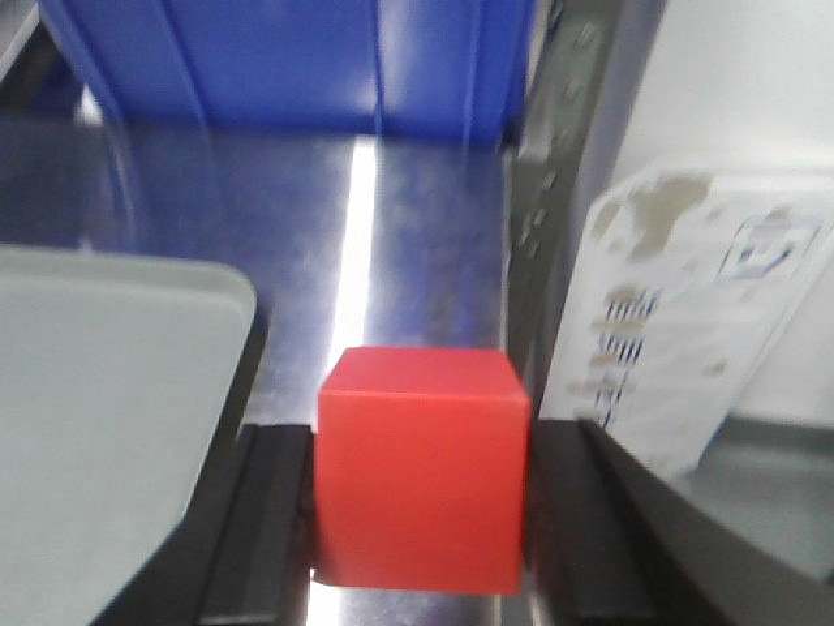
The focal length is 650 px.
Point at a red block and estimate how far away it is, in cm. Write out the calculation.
Location: (421, 437)
Edge pixels: (315, 462), (522, 473)
Size in pixels = sqrt((522 - 315)**2 + (473 - 462)**2) = 207 px
Physical size ~ 3.3 cm
Depth = focal length * physical size / size in pixels = 650 * 3.3 / 207 = 10.4 cm
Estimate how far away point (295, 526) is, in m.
0.089
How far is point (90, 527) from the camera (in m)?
0.280
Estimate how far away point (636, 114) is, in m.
0.657
